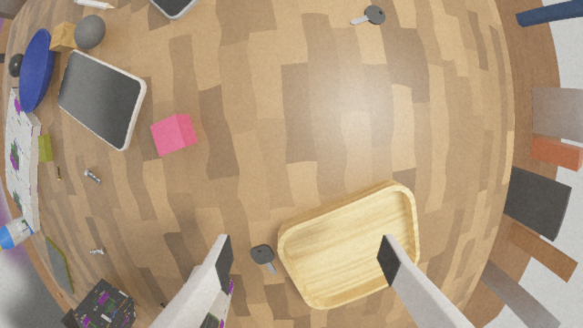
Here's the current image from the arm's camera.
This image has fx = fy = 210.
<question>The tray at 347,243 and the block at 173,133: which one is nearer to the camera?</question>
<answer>block</answer>
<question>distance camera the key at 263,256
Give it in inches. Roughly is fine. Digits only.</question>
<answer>8</answer>
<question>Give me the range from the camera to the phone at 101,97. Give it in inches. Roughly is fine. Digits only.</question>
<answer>6</answer>
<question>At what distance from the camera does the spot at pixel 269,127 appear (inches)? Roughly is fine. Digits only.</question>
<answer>7</answer>
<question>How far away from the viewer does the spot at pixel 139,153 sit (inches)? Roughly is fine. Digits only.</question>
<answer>7</answer>
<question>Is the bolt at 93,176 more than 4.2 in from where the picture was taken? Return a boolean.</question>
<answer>True</answer>
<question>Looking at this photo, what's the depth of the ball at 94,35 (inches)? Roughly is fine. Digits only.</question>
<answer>5</answer>
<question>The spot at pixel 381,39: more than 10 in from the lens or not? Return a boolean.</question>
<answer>False</answer>
